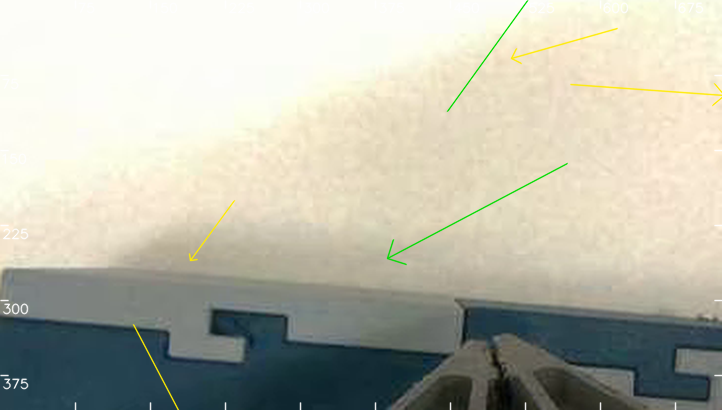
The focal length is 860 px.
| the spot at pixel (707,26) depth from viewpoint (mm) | 266 |
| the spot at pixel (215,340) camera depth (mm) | 183 |
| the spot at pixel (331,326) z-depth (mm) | 181 |
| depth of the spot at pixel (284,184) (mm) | 272 |
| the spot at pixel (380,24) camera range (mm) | 273 |
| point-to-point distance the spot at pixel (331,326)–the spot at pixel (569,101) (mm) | 127 |
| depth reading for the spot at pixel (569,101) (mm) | 268 |
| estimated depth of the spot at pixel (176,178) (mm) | 274 |
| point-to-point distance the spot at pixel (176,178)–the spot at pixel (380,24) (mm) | 81 |
